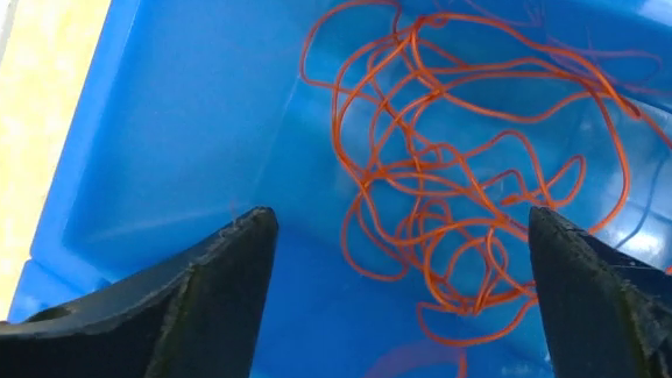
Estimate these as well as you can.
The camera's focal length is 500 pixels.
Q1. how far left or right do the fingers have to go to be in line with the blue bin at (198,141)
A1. Close to 0.084m left.

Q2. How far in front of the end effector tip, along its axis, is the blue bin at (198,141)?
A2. 0.056m along the approach axis.

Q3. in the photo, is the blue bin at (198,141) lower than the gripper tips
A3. No.

